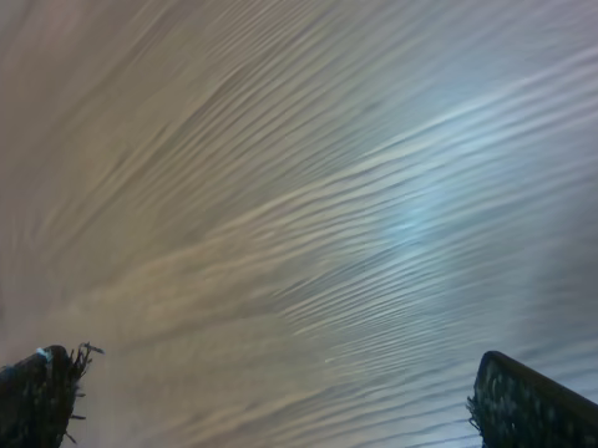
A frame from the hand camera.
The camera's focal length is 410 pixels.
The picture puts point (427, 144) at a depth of 287 mm.
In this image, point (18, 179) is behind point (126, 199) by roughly 98 mm.
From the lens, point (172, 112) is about 394 mm away.
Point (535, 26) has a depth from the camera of 253 mm.
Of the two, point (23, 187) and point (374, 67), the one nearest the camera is point (374, 67).
